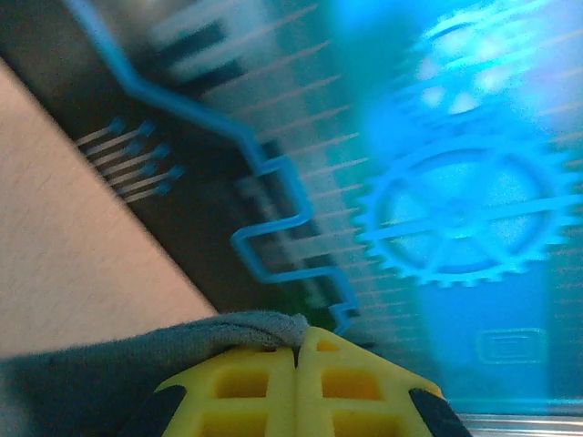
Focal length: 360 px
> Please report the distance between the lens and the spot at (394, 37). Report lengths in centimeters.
The depth is 36.5 cm.
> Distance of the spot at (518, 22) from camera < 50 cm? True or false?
True
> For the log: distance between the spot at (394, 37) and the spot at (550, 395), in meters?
approx 0.785 m
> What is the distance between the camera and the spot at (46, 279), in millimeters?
446 mm, roughly.
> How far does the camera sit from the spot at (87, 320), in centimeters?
48.4 cm.
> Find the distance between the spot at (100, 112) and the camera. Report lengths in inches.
The spot at (100, 112) sits about 18.9 in away.
